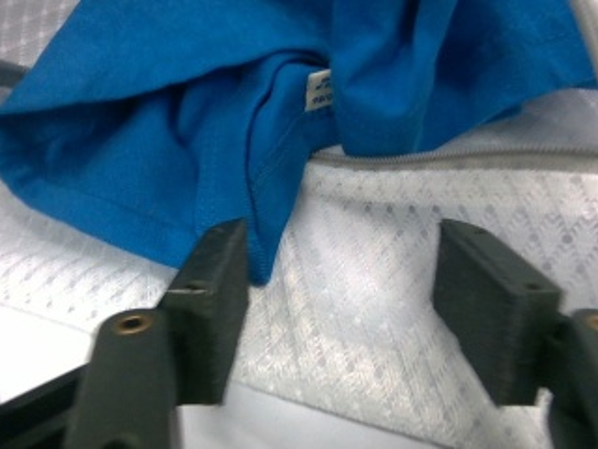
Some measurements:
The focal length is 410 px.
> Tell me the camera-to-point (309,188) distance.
Around 11.7 cm
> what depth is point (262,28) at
Around 12.5 cm
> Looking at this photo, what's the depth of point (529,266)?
Around 7.3 cm
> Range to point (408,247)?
Around 10.3 cm
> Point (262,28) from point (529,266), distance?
Around 10.1 cm
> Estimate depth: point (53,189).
Around 11.4 cm
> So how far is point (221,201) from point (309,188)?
Around 2.6 cm
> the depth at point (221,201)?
Around 10.5 cm
